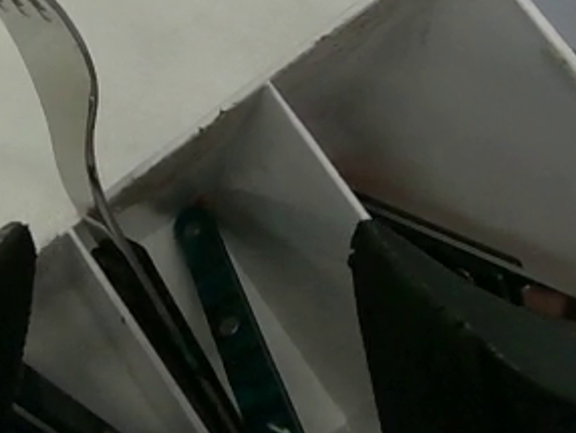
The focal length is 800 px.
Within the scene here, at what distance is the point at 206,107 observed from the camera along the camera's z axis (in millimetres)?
286

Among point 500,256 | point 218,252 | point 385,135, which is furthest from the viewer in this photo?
point 218,252

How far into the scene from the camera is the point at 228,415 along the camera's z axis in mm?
183

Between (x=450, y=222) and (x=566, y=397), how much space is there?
146 millimetres

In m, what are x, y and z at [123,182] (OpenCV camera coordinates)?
(-0.036, -0.008, 0.173)

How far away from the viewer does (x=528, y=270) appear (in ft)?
0.616

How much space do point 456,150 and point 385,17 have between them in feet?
0.137

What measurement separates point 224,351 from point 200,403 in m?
0.035

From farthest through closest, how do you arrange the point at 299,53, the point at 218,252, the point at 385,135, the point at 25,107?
1. the point at 25,107
2. the point at 218,252
3. the point at 385,135
4. the point at 299,53

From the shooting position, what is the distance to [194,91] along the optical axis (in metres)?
0.286

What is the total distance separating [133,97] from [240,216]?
0.074 metres

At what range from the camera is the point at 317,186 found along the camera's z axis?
176mm

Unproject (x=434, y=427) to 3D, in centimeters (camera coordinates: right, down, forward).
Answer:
(1.8, 2.6, 10.4)

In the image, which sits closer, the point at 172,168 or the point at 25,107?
the point at 172,168

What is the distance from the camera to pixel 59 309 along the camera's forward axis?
200 mm

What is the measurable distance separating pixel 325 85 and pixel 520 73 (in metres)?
0.047

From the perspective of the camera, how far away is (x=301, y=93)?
0.622ft

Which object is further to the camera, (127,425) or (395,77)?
(127,425)

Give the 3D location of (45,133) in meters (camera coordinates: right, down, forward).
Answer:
(-0.085, -0.029, 0.269)

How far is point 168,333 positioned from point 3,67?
0.454 ft

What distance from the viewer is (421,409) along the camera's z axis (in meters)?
0.110

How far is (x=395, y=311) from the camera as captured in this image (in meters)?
0.121

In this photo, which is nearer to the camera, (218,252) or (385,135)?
(385,135)
